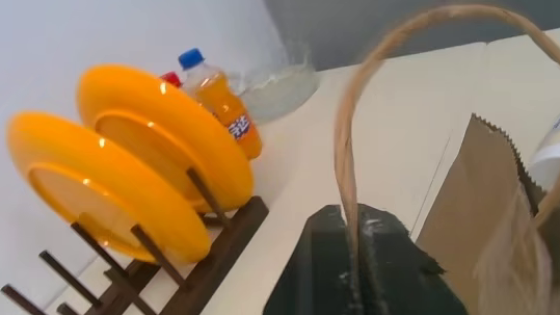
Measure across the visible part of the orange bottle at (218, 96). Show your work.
Real size: about 15.1 cm
Edges: (179, 55), (261, 142)
Apparent size = sqrt((261 - 179)^2 + (142 - 55)^2) = 120 px
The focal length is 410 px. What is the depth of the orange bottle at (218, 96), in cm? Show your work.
Depth = focal length * real size / apparent size = 410 * 15.1 / 120 = 51.6 cm
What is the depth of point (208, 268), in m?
0.373
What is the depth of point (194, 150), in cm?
34.1
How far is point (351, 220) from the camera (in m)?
0.081
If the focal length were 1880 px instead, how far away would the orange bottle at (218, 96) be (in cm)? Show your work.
Depth = focal length * real size / apparent size = 1880 * 15.1 / 120 = 236.6 cm
